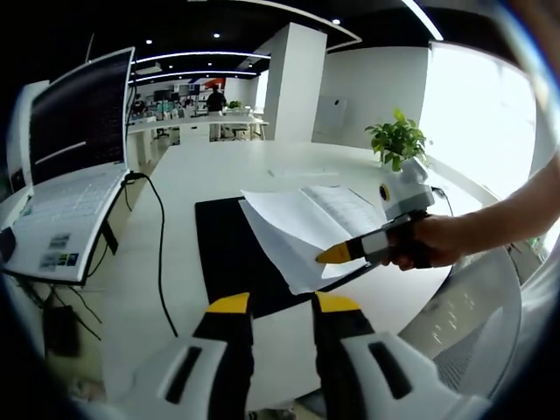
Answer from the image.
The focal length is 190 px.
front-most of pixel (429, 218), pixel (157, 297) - pixel (429, 218)
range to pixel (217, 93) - 12 ft
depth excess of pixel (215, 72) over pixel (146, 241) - 15 ft
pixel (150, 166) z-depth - 8 ft
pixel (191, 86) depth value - 12 ft
